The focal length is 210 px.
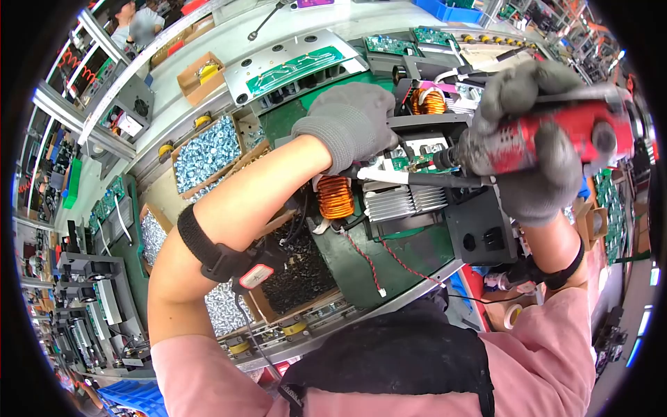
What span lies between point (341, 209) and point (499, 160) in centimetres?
21.2

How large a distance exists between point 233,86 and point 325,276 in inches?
17.50

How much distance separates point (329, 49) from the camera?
0.365 metres

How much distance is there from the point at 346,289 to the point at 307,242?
140 mm

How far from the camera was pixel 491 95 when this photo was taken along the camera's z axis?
3.37 inches

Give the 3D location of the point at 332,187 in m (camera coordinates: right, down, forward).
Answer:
(-0.009, -0.033, 0.281)

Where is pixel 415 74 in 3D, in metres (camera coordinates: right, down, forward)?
(0.114, -0.206, 0.256)

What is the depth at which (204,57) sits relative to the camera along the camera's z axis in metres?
0.436

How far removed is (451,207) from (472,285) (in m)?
0.727

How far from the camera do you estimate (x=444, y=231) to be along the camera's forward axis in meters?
0.362

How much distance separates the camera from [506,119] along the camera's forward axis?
93mm

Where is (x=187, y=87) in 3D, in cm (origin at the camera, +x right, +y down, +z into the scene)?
(-44.0, -36.3, 42.0)

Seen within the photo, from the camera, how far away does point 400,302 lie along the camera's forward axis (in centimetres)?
34.3

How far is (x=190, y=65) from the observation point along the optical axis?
0.432 metres

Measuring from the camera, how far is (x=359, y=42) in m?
0.454

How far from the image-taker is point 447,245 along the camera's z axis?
35.9 centimetres

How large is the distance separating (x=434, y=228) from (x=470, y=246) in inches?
3.08
